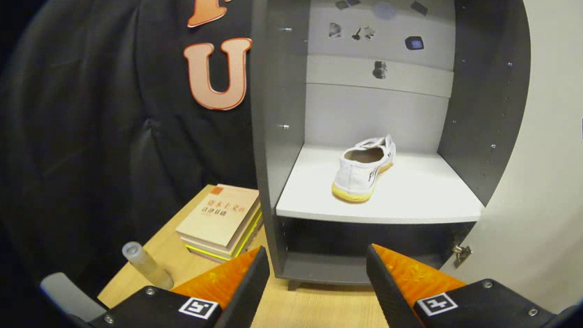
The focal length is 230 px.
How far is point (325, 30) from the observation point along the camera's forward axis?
1.390ft

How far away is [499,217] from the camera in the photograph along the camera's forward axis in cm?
23.7

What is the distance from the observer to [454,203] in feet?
1.074

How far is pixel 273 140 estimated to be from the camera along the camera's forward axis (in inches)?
12.77

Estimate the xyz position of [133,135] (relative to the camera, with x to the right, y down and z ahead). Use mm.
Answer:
(-767, -147, 901)

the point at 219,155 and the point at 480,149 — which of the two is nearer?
the point at 480,149

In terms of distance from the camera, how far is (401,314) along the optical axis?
74mm

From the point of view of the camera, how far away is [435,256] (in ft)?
1.425

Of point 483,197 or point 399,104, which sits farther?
point 399,104

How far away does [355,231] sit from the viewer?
609mm

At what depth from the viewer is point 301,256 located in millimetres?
538

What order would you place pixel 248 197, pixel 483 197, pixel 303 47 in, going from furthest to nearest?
pixel 248 197 → pixel 303 47 → pixel 483 197

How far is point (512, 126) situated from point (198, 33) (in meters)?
1.048

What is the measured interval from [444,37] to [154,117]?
116.6 cm

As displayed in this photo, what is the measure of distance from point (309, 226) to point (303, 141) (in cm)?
28.5

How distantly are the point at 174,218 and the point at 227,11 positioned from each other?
37.51 inches

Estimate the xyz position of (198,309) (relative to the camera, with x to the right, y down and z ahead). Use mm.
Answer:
(-42, 70, 71)
